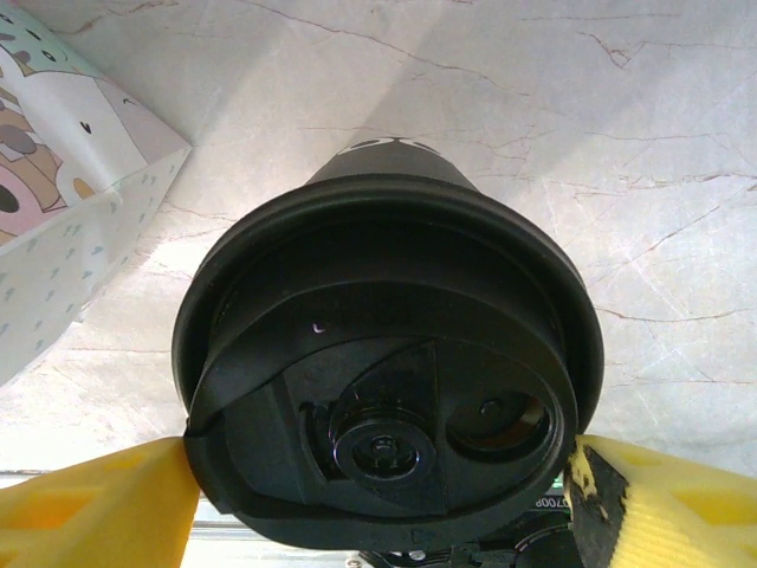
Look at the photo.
Q1. Width of the takeout coffee please.
A1. Best guess: 7.7 cm.

